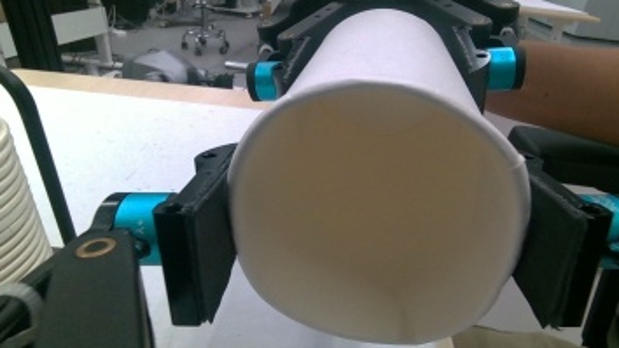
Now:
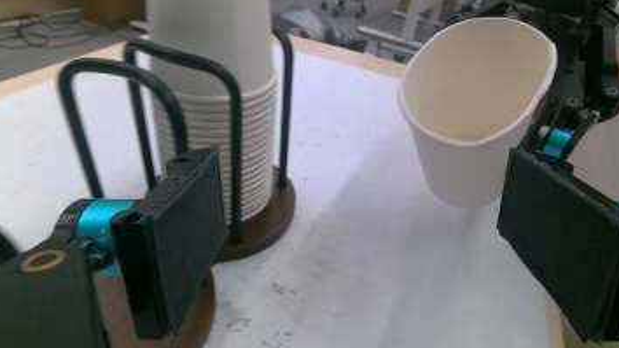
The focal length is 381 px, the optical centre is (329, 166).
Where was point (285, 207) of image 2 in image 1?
hidden
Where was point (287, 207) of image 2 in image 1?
hidden
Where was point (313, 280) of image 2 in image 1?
out of view
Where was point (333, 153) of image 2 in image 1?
hidden
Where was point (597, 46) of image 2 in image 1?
hidden
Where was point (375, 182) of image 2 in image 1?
hidden
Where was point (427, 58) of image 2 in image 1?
moved
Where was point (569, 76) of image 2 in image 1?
hidden
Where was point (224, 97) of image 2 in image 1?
out of view
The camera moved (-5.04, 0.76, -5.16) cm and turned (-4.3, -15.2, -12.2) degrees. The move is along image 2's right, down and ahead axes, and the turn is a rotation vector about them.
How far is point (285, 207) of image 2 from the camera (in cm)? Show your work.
Match in image 1: hidden, so can't triangulate
Depth by eye ≈ 27.9 cm
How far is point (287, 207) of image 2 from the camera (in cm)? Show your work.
Match in image 1: hidden, so can't triangulate
Depth by eye ≈ 27.9 cm
